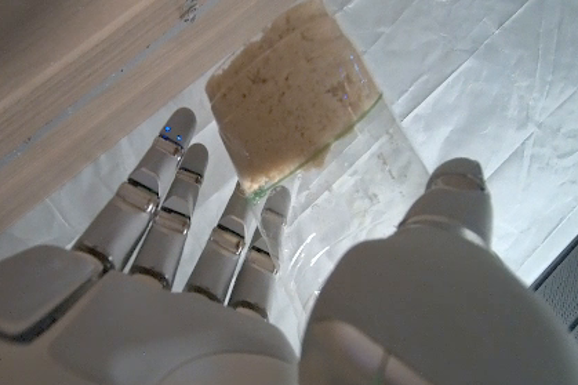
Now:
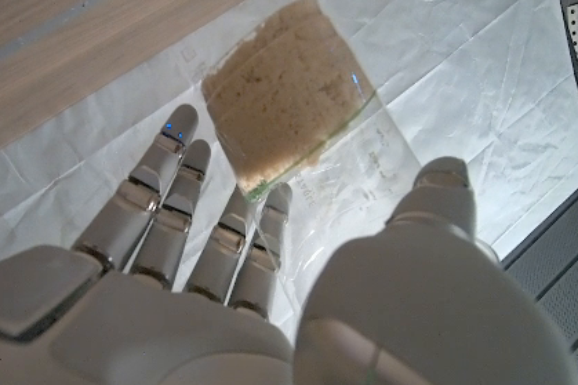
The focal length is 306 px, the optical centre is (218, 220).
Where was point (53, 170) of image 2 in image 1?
[93, 212]
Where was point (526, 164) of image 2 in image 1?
[574, 152]
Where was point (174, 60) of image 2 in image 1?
[198, 94]
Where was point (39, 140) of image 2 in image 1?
[79, 185]
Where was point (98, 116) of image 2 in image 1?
[131, 157]
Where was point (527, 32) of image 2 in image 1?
[558, 15]
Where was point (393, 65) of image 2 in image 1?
[416, 69]
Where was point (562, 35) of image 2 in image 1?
out of view
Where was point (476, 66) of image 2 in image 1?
[506, 58]
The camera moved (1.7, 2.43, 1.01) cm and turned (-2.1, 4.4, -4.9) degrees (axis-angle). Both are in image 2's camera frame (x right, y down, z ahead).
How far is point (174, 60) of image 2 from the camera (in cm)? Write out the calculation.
Match in image 1: (198, 94)
Lens distortion: small, but non-square pixels can throw off triangulation
Depth ≈ 55.0 cm
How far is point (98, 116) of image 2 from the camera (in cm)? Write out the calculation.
Match in image 1: (131, 157)
Lens distortion: small, but non-square pixels can throw off triangulation
Depth ≈ 52.8 cm
